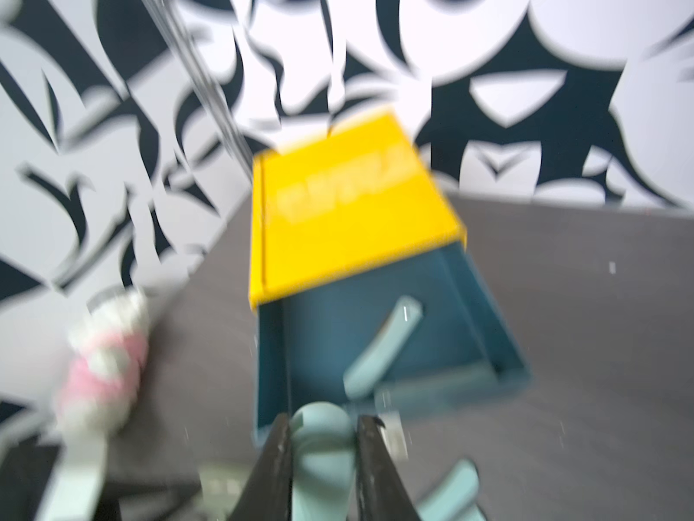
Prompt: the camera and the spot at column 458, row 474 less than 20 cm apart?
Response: No.

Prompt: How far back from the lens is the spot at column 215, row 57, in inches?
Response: Estimated at 23 in.

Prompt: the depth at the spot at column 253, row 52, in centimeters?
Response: Approximately 55 cm.

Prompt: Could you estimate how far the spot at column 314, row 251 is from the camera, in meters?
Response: Close to 0.26 m.

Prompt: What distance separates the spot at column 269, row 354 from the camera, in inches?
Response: It's about 10 in away.

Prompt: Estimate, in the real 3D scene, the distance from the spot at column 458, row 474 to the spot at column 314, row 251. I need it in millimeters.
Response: Estimated: 281 mm.

